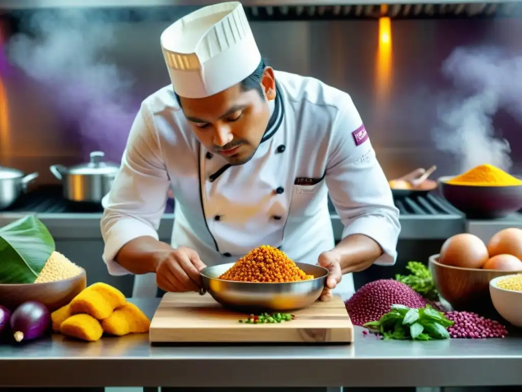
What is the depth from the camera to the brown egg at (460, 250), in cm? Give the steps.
Edges: (439, 253), (488, 253)
Physical size across the view ~ 11.5 cm
Size in the image = 488 - 439 = 49 px
Focal length ~ 680 px
Distance = focal length * physical size / size in the image = 680 * 11.5 / 49 = 159.6 cm
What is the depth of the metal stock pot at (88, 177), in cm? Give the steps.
Edges: (49, 169), (118, 169)
Physical size across the view ~ 29.1 cm
Size in the image = 118 - 49 = 69 px
Distance = focal length * physical size / size in the image = 680 * 29.1 / 69 = 286.8 cm
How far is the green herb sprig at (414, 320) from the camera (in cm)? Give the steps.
Edges: (366, 323), (451, 325)
Physical size across the view ~ 18.0 cm
Size in the image = sqrt((451 - 366)**2 + (325 - 323)**2) = 85 px
Distance = focal length * physical size / size in the image = 680 * 18.0 / 85 = 144.0 cm
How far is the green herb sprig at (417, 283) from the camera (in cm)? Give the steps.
Edges: (396, 274), (438, 300)
Physical size across the view ~ 13.0 cm
Size in the image = sqrt((438 - 396)**2 + (300 - 274)**2) = 49 px
Distance = focal length * physical size / size in the image = 680 * 13.0 / 49 = 180.4 cm
